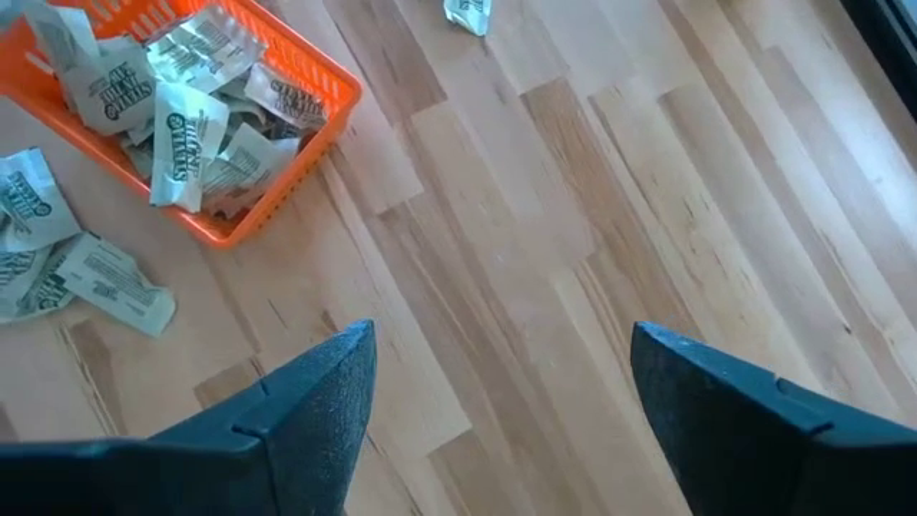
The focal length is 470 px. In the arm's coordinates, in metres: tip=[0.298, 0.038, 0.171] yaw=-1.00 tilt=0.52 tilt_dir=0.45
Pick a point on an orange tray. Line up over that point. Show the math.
Orange tray: at (218, 231)
Where the gripper would land: (462, 334)
Error right in the picture ≈ -0.136 m
Error up in the picture ≈ 0.055 m
Picture right, in the arm's axes = (cos(yaw), sin(yaw)) = (cos(-1.00), sin(-1.00)) = (0.540, -0.841)
Picture up, in the arm's axes = (-sin(yaw), cos(yaw)) = (0.841, 0.540)
Move = error right × picture right + error up × picture up = -0.136 × (0.540, -0.841) + 0.055 × (0.841, 0.540) = (-0.027, 0.144) m
Goal = tip + move = (0.298, 0.038) + (-0.027, 0.144) = (0.271, 0.182) m
Distance to move = √((-0.027)² + 0.144²) = 0.147 m
Lined up before moving (within 0.02 m)? 0.147 ≥ 0.02, so no
